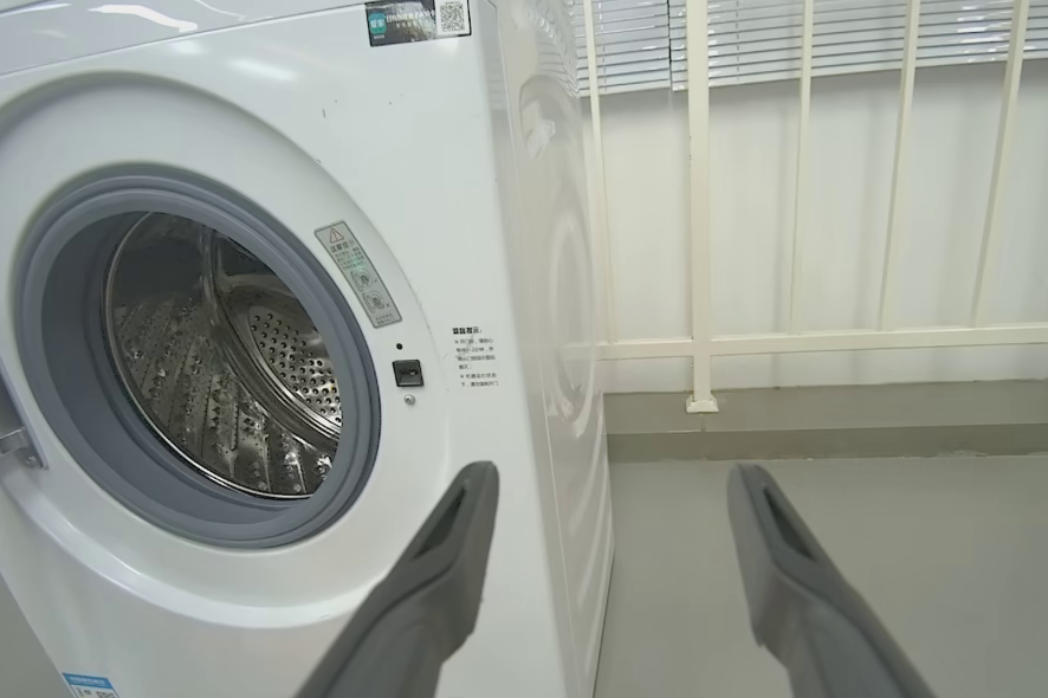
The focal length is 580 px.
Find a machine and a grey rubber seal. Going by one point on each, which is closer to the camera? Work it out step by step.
Machine: pixel (219, 304), depth ≈ 75.5 cm
Grey rubber seal: pixel (202, 511), depth ≈ 54.4 cm
Depths: 54.4 < 75.5
Closer: grey rubber seal
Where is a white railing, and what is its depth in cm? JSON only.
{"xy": [703, 342], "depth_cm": 120.7}
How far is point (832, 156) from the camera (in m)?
1.145
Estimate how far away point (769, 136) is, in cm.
114.0
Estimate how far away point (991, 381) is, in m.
1.336
